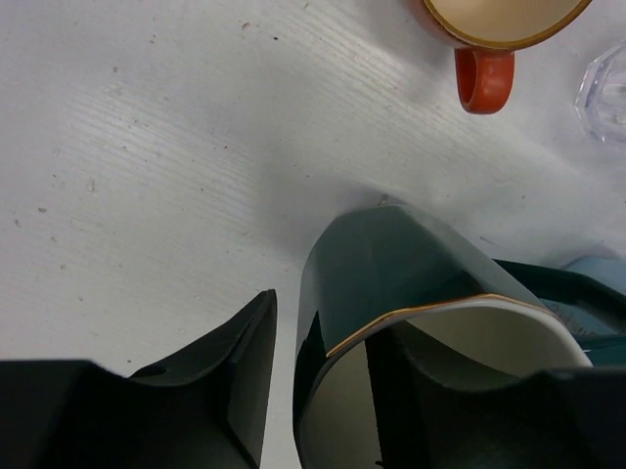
Work out how far pixel (427,21) is from pixel (517,137). I need it in centimeters. No need to be exact.

About 9 cm apart.

The teal mug located at (391,283) closer than 16 cm to the lens? Return a boolean.

True

Looking at this photo, what's the depth of pixel (517,137) in centimeters? No need to be exact.

Close to 19 cm.

Has pixel (432,274) got more than 4.8 cm of space between it and the camera? Return a boolean.

True

What distance separates pixel (488,38) from the camera in centimeters? No need to be exact.

Somewhere near 12 cm.

